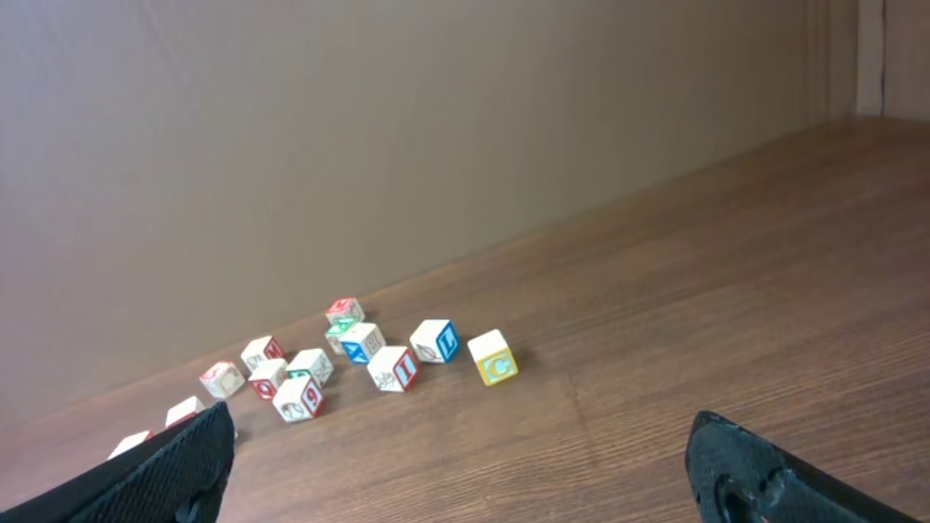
1. Sweeping your eyes across the image from left to right, which do you reach first, the yellow-lettered cube seen at (488,349) or the red-lettered cube seen at (266,379)?
the red-lettered cube
2. If I push the red-lettered cube seen at (266,379) from its left side, will it move toward the centre or away from the centre of the photo?
toward the centre
